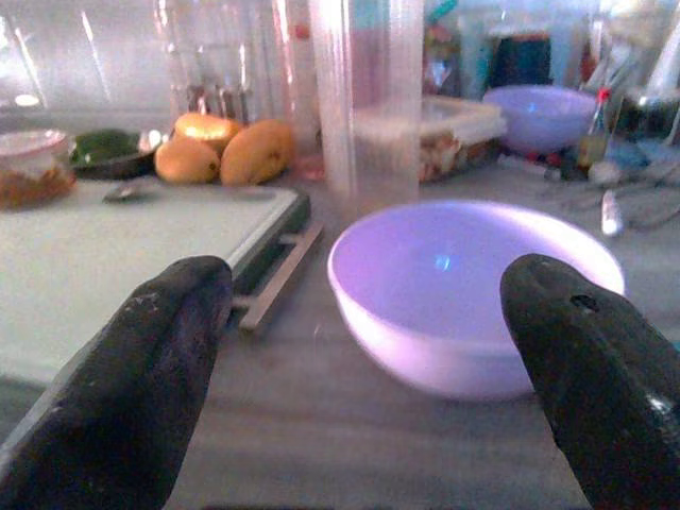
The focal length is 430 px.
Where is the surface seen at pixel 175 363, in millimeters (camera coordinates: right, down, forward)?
(-27, 18, 70)

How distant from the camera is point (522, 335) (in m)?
0.090

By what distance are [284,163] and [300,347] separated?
1.057 feet

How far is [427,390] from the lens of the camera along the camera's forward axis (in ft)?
0.667

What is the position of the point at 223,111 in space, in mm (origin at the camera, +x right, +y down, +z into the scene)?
(-174, -209, 628)

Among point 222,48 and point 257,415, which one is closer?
point 257,415

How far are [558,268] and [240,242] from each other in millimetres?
288

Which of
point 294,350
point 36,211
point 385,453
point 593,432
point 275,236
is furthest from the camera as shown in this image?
point 36,211

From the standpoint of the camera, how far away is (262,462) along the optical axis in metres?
0.197

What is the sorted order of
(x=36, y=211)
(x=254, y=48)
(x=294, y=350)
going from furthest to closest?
(x=254, y=48) > (x=36, y=211) > (x=294, y=350)

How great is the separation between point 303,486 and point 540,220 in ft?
0.628

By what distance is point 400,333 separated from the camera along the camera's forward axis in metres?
0.174

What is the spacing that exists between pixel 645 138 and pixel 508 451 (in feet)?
1.692

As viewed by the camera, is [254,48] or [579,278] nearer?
[579,278]

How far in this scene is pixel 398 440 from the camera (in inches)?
7.93

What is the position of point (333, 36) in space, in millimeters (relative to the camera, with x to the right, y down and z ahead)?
(-8, -164, 324)

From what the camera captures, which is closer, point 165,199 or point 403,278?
point 403,278

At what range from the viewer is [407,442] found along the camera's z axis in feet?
0.658

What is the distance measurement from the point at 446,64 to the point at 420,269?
46.9 centimetres

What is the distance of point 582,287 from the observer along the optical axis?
79mm

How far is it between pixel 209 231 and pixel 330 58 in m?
0.172

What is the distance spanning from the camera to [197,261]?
9.3 cm

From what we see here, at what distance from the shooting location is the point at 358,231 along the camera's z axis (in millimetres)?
262
